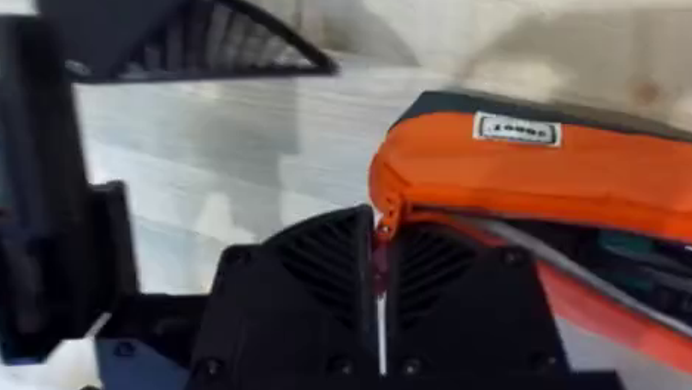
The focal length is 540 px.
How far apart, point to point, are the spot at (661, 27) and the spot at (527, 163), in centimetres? 11.8
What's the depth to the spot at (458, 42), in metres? 0.292
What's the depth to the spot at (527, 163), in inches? 8.3
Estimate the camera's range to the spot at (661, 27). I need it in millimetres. 256
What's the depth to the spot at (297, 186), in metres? 0.344
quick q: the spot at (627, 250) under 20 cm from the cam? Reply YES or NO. NO
